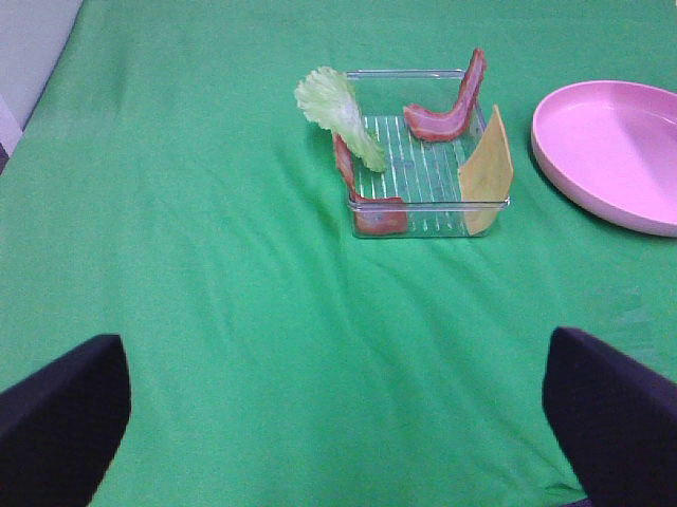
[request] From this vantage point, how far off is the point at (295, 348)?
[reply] 0.390 m.
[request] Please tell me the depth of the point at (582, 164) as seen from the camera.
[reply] 0.520 m.
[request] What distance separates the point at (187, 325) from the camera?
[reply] 0.401 m.
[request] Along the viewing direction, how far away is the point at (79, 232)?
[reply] 0.457 m.
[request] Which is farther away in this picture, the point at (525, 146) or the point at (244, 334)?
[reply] The point at (525, 146).
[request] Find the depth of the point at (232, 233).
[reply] 0.459 m.
